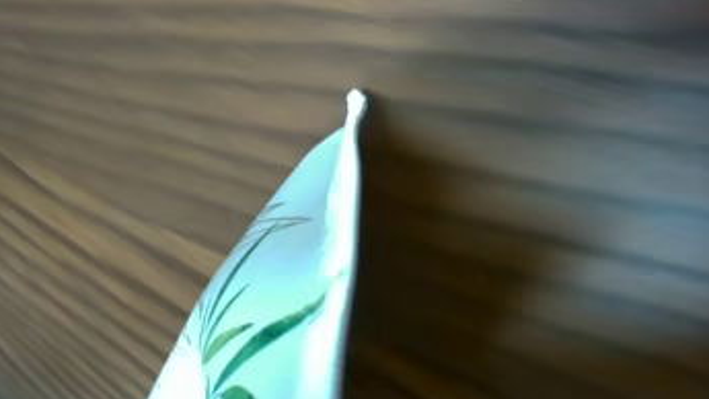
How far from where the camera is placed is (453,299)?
10.6 cm

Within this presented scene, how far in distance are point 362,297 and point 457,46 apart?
0.139 ft

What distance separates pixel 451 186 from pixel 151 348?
7.7 cm

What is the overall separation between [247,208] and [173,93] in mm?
28

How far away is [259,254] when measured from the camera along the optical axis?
0.101 meters

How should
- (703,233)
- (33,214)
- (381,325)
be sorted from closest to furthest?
(703,233), (381,325), (33,214)

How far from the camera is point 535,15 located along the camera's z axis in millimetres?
97

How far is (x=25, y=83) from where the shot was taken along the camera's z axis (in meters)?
0.153

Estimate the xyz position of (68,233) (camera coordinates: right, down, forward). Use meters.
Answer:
(-0.068, 0.008, 0.150)

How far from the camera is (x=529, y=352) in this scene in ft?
0.331

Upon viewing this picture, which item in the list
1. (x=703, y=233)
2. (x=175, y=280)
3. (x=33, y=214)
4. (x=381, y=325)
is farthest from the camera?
(x=33, y=214)

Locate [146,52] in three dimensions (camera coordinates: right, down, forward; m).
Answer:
(-0.042, -0.030, 0.132)

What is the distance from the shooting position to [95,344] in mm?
149

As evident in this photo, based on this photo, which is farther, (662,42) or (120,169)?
(120,169)

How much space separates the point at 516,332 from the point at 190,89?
0.074 m

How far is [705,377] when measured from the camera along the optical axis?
0.091 metres

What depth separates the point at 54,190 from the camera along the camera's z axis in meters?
0.151

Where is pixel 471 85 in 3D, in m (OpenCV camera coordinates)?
(0.016, -0.016, 0.102)

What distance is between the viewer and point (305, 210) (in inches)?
4.03

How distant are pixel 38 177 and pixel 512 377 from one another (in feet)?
0.385

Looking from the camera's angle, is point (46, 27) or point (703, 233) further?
point (46, 27)

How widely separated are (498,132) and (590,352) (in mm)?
33

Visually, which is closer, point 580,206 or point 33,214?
point 580,206
